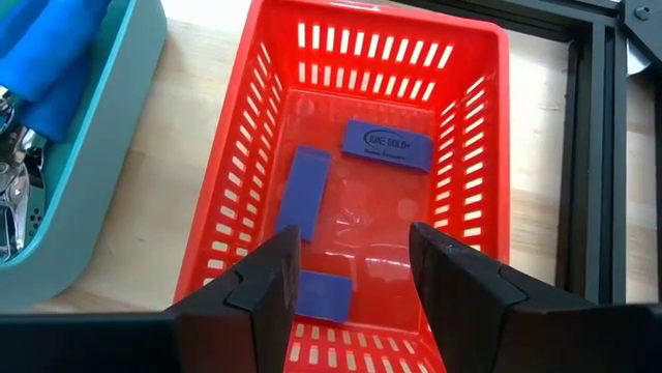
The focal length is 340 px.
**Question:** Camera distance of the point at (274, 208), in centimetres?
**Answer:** Estimated at 17.9 centimetres.

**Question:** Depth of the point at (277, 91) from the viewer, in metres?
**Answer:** Close to 0.183 metres.

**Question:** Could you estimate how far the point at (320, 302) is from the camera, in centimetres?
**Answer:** Roughly 16.5 centimetres from the viewpoint.

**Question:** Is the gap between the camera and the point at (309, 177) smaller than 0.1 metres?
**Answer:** No.

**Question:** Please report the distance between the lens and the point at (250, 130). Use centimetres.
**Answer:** That's 15.4 centimetres.

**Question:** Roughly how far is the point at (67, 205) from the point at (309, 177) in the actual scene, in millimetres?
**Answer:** Somewhere around 105 millimetres.

